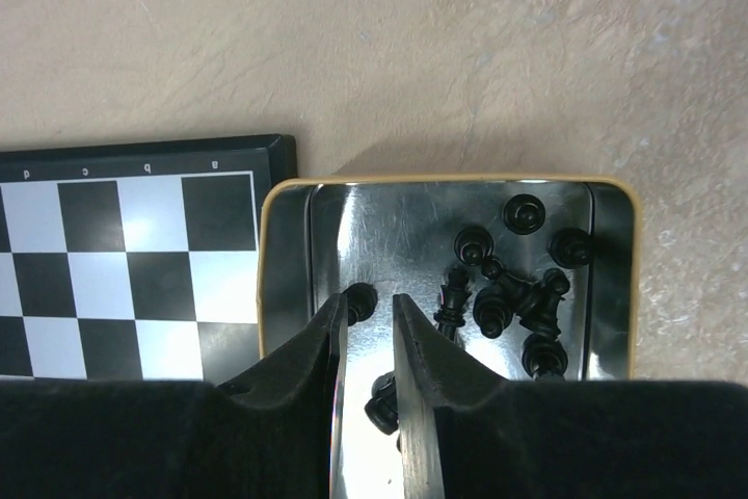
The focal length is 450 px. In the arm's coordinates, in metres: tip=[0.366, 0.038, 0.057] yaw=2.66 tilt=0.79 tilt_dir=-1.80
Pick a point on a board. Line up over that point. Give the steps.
Board: pixel (91, 241)
Where the gripper would land: (394, 279)
Offset right in the picture ≈ -0.134 m
Offset up in the picture ≈ 0.014 m
Picture right, in the arm's axes = (cos(yaw), sin(yaw)) = (cos(2.66), sin(2.66)) = (-0.886, 0.463)
Picture up, in the arm's axes = (-sin(yaw), cos(yaw)) = (-0.463, -0.886)
Move = offset right × picture right + offset up × picture up = -0.134 × (-0.886, 0.463) + 0.014 × (-0.463, -0.886) = (0.112, -0.074) m
Target = tip + move = (0.366, 0.038) + (0.112, -0.074) = (0.478, -0.036) m
Length of the move = √(0.112² + (-0.074)²) = 0.134 m
Lined up before moving (within 0.02 m)? 0.134 ≥ 0.02, so no
